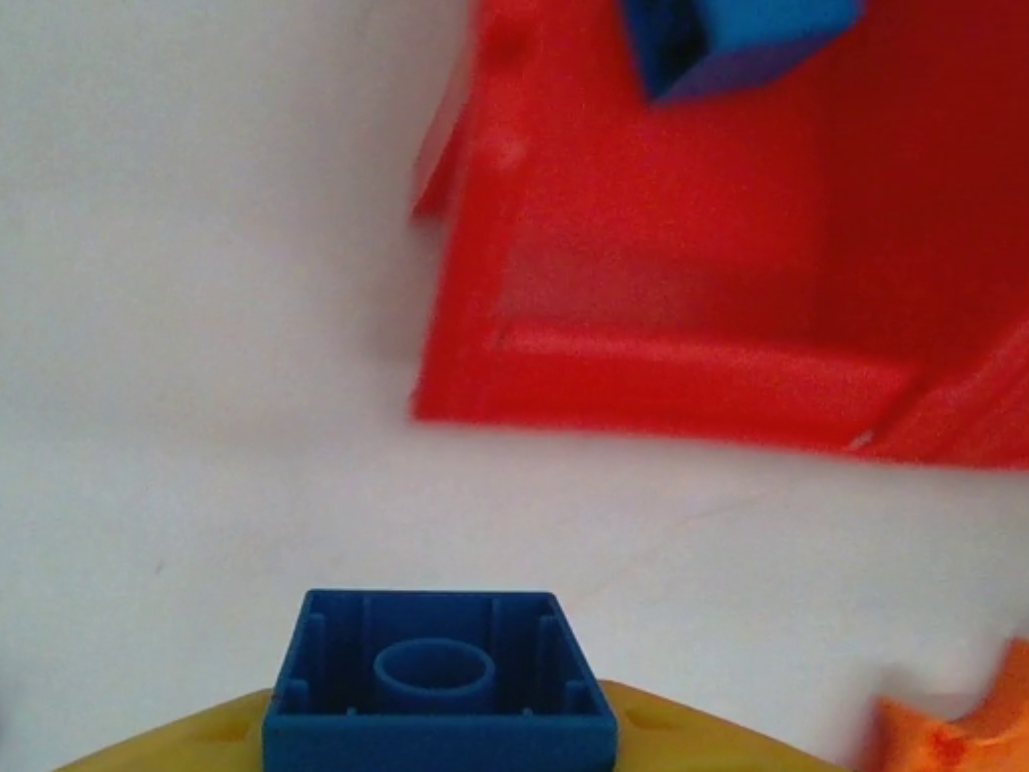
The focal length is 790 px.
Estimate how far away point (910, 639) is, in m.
0.214
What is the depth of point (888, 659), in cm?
21.2
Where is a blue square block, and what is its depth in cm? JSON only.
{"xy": [714, 24], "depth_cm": 17.1}
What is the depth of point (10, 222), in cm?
17.8
